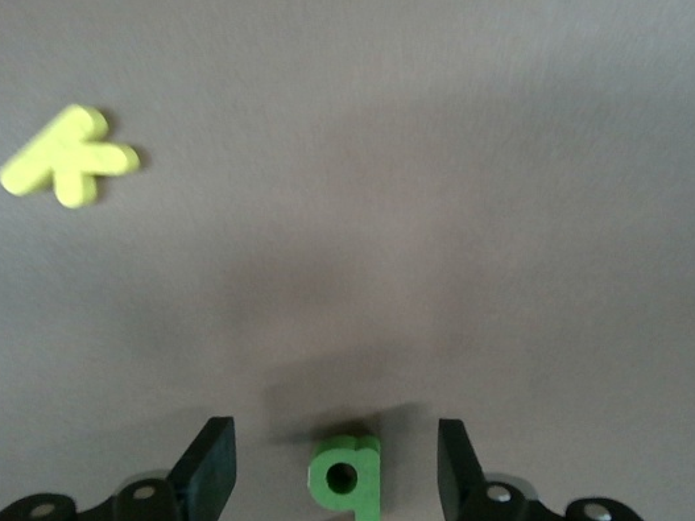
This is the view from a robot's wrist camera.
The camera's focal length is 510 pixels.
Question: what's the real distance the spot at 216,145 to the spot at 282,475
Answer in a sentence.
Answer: It's about 0.111 m.

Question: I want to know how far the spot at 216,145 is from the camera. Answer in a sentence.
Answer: The camera is 0.152 m from the spot at 216,145.

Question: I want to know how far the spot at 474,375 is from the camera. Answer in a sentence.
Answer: I'd estimate 0.166 m.

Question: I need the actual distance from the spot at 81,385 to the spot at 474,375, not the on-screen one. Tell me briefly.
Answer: ~0.129 m

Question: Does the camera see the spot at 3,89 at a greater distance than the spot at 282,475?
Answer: No.

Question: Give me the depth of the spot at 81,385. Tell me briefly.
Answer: 0.169 m, roughly.

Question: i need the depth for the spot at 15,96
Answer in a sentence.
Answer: I'd say 0.151 m.

